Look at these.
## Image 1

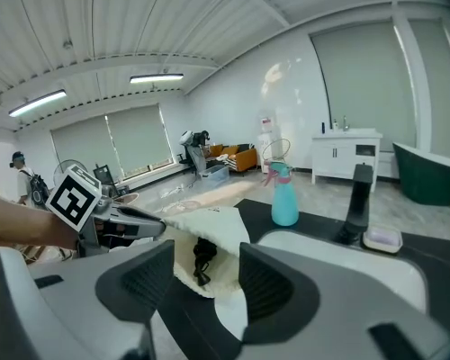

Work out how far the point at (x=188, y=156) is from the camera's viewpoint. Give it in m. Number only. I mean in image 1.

4.42

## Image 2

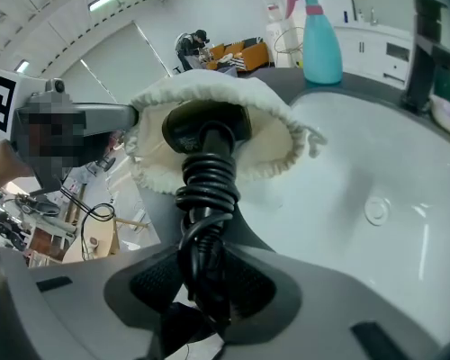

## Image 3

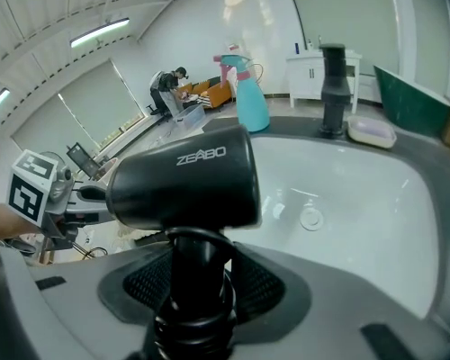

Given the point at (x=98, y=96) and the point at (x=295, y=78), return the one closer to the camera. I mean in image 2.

point at (x=295, y=78)

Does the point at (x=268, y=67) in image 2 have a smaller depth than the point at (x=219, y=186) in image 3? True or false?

False.

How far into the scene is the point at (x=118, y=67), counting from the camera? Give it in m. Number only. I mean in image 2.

2.24

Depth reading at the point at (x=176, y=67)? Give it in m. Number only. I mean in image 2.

3.15

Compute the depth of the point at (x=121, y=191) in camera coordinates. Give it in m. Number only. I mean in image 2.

1.67

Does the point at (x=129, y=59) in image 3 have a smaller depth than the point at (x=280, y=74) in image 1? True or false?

False.

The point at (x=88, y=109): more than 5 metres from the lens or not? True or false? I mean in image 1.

False.

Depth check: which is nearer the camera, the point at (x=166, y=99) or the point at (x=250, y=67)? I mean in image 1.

point at (x=250, y=67)

